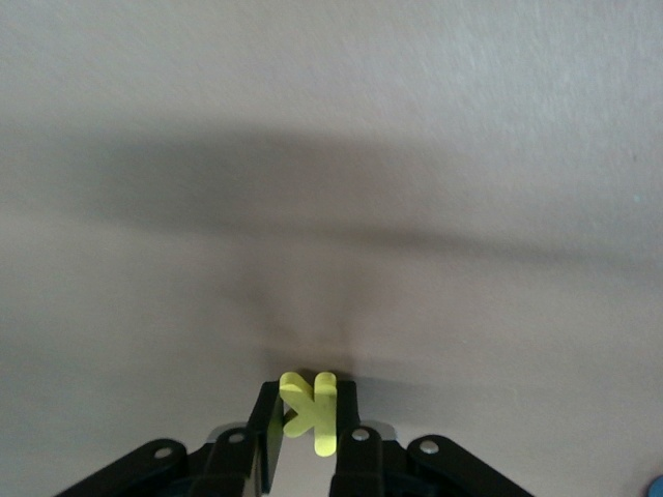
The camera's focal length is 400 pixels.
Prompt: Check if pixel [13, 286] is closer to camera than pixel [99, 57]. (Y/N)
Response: N.

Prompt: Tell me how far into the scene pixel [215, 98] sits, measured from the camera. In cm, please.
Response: Approximately 12.9 cm.

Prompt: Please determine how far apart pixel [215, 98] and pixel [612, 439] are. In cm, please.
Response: Approximately 19.8 cm.

